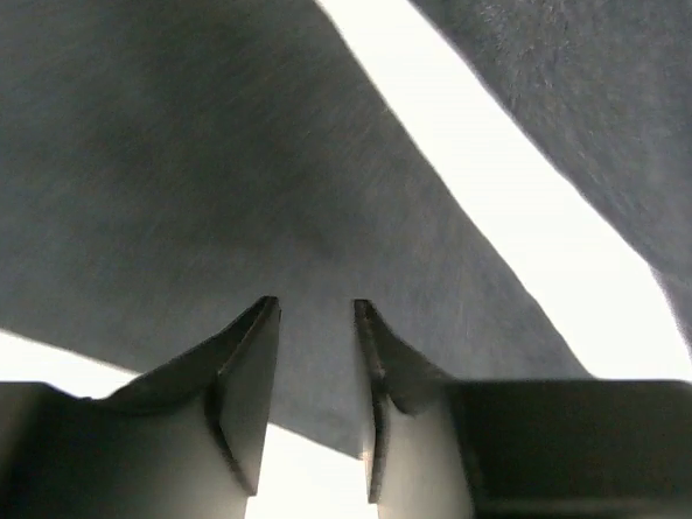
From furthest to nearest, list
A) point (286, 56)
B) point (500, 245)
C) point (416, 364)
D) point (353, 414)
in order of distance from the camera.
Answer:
point (353, 414), point (500, 245), point (286, 56), point (416, 364)

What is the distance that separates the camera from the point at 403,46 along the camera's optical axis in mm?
123

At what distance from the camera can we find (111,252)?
16.6cm

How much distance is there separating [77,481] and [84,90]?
117 mm

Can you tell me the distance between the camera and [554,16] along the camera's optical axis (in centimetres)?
12.1

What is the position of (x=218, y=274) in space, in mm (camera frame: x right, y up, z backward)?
(-50, -6, -179)

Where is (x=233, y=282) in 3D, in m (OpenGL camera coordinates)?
(-0.045, -0.009, -0.183)

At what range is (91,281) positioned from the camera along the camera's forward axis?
0.576ft

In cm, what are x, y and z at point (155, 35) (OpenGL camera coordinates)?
(-4.9, 5.8, -11.5)

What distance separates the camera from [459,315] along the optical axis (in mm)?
211

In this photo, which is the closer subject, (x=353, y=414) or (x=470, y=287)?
(x=470, y=287)

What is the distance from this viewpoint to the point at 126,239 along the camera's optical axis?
16.2cm

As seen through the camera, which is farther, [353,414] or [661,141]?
[353,414]

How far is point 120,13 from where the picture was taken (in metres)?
0.110

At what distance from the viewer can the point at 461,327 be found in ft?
0.717

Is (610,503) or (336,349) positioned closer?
(610,503)

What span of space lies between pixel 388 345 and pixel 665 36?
116 mm

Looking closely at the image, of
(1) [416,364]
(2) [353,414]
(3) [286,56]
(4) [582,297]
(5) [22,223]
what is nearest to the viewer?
(1) [416,364]

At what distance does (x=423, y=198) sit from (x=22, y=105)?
12.5 cm

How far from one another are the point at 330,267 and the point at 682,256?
0.149 meters

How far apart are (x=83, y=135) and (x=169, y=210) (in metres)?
0.035

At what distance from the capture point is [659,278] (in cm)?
20.6
